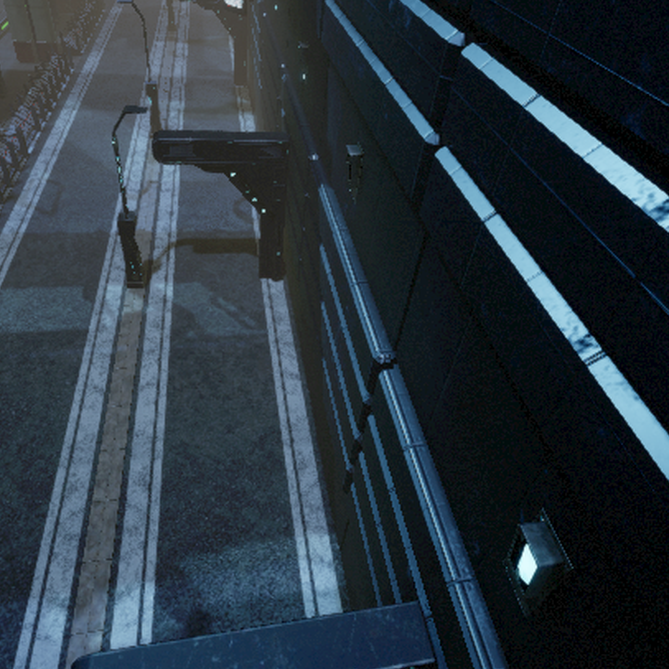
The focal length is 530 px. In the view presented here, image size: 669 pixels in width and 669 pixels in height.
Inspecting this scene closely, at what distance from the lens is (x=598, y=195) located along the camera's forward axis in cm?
286

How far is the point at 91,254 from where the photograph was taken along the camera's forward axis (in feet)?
56.6

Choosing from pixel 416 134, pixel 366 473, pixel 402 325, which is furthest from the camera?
pixel 366 473

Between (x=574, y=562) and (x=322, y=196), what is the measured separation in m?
8.02

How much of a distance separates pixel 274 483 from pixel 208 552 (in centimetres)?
201

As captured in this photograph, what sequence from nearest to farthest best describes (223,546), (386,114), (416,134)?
(416,134) < (386,114) < (223,546)

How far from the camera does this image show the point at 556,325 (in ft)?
10.9

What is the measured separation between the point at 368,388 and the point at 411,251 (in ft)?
7.70

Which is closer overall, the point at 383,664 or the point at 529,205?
the point at 529,205

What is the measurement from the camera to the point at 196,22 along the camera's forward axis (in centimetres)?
3783

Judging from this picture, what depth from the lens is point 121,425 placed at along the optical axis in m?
12.9

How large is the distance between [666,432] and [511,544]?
1.91m

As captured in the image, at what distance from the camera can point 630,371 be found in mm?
2976

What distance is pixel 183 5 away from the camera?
40785mm

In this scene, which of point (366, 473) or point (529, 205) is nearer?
point (529, 205)

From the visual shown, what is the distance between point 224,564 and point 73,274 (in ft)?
34.4

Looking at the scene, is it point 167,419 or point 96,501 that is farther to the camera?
point 167,419

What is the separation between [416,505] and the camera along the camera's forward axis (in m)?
6.05

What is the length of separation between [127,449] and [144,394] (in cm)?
159

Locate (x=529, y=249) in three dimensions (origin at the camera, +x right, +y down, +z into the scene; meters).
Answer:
(1.39, -0.62, 3.75)

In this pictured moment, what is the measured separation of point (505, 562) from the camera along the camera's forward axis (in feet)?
15.1

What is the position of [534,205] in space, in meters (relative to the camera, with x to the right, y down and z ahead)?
(1.32, -0.87, 3.44)

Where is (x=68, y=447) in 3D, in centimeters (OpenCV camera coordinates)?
(-615, 255, 1233)
